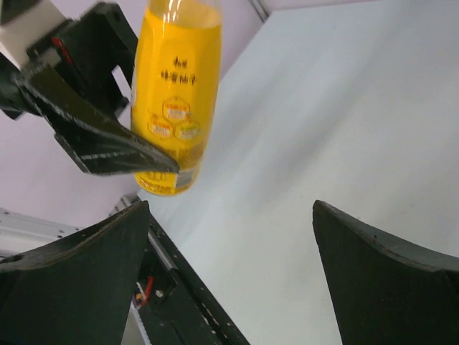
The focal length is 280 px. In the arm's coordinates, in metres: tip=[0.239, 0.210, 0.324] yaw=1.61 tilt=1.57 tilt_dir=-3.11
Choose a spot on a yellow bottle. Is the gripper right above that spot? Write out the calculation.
Yellow bottle: pixel (176, 78)
Spot straight below the gripper: (375, 315)
Gap right in the image: about -0.017 m
Gap up in the image: about 0.087 m
Image right, in the arm's axes = (cos(yaw), sin(yaw)) = (cos(1.61), sin(1.61)) = (-0.039, 0.999)
Image up, in the arm's axes = (-sin(yaw), cos(yaw)) = (-0.999, -0.039)
Move = gap right * image right + gap up * image up = -0.017 * (-0.039, 0.999) + 0.087 * (-0.999, -0.039) = (-0.086, -0.020) m
New position = tip + move = (0.239, 0.210) + (-0.086, -0.020) = (0.153, 0.190) m
Distance to move = sqrt((-0.086)^2 + (-0.020)^2) = 0.088 m
Lined up (within 0.02 m)? 0.088 >= 0.02, so no
